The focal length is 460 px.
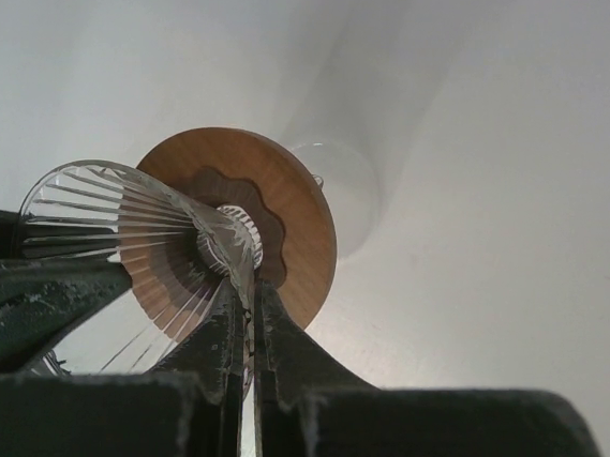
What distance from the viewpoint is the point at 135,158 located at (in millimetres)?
360

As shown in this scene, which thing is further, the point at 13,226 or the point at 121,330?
the point at 121,330

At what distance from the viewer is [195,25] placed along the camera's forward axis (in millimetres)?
325

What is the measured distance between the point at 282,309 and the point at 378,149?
0.210m

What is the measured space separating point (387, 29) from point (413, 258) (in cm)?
14.4

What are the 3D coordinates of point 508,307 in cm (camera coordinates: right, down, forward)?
(12.4, 4.9, 29.8)

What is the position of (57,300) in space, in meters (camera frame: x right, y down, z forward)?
(-0.081, 0.024, 0.143)

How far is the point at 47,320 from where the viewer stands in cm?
14.5

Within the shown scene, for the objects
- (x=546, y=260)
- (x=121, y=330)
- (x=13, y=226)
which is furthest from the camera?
(x=121, y=330)

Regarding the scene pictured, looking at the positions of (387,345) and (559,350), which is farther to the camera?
(387,345)

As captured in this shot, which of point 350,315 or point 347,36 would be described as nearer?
point 347,36

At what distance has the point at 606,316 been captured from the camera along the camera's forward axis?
28.3cm

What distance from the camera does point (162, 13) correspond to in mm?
331

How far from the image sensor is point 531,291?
293 millimetres

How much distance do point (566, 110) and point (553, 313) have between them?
0.118 meters

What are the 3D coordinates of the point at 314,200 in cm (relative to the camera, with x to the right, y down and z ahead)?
(0.3, -1.0, 17.1)

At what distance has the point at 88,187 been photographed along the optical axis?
0.537ft

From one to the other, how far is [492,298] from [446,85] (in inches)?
5.26

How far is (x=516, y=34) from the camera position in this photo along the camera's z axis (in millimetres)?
271

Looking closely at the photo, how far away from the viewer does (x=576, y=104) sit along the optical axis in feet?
0.880

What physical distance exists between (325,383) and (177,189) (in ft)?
0.436

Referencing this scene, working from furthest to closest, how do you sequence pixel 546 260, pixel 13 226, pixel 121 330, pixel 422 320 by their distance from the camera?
pixel 121 330 → pixel 422 320 → pixel 546 260 → pixel 13 226

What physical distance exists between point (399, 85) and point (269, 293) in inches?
8.28
